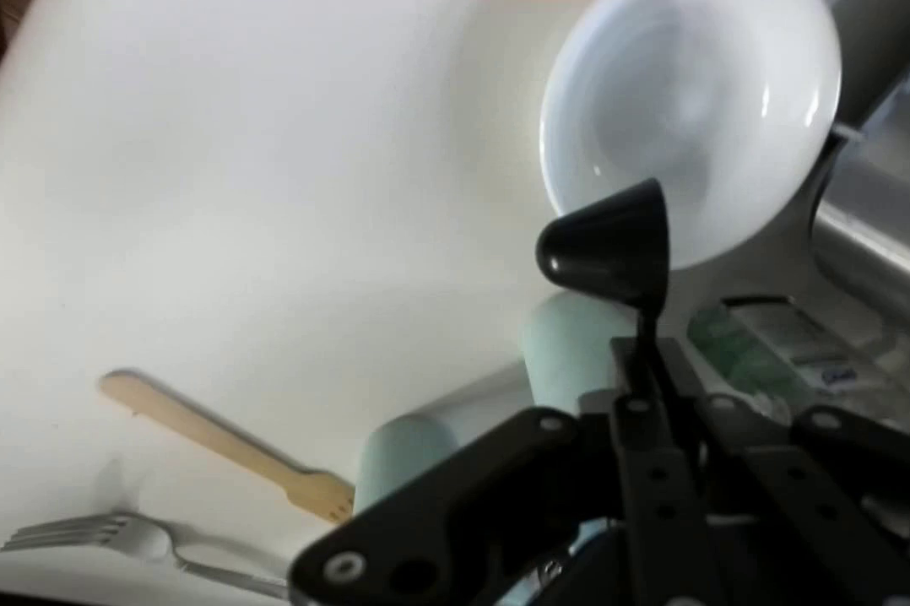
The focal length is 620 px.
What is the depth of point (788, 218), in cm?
35.1
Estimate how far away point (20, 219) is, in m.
0.238
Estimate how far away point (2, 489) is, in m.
0.298
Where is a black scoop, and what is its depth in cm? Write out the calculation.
Location: (611, 246)
Opposite edges: (589, 294), (659, 184)
Span in the image = √((659 − 589)² + (294 − 184)²) = 130 px
Physical span ≈ 3.4 cm
Depth = focal length × physical span ÷ span in the image = 620 × 3.4 ÷ 130 = 16.2 cm
